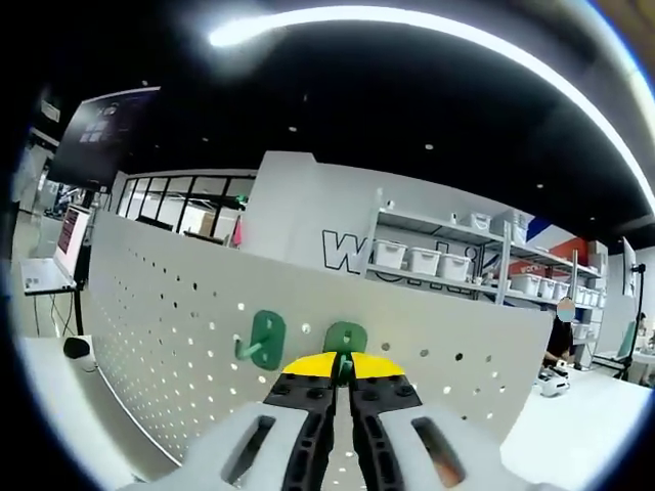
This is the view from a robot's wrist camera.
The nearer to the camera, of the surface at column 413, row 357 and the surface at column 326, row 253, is the surface at column 413, row 357.
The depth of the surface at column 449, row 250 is 8.1 feet.
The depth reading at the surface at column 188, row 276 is 0.5 feet.
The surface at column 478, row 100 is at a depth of 4.4 feet.
